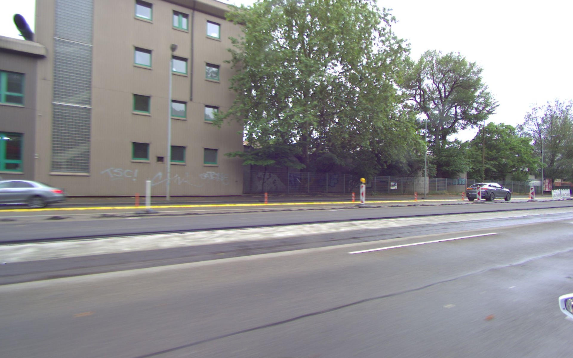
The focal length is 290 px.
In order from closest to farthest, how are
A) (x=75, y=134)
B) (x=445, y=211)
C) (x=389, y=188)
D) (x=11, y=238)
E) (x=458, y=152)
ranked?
(x=11, y=238), (x=445, y=211), (x=75, y=134), (x=389, y=188), (x=458, y=152)

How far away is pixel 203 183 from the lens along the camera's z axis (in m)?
25.9

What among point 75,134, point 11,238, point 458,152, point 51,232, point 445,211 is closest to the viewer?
point 11,238

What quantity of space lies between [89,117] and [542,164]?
256 feet

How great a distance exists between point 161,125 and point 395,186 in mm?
33588

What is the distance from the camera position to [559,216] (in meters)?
13.4

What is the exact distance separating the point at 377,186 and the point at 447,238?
37313mm

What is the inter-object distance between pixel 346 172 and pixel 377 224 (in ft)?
87.0

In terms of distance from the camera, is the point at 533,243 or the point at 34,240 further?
the point at 533,243

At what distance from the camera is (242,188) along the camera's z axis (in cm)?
2988

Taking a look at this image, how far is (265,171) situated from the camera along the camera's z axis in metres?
33.4

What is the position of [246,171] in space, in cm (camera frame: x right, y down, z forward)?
(-430, -100, 3011)

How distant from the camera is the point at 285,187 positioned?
33586 mm

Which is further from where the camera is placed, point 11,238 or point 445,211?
point 445,211

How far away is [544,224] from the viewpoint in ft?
36.1

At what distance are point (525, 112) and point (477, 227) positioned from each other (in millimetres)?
74900

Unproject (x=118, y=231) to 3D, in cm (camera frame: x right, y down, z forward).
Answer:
(-438, 125, 757)

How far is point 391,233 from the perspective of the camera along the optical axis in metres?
8.49

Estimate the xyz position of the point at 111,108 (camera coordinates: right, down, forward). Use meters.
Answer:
(-13.51, -5.31, 22.36)

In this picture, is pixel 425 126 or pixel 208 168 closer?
pixel 208 168

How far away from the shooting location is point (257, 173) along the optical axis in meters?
32.8

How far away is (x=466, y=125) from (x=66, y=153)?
50228 millimetres

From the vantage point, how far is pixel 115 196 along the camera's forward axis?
72.3 ft
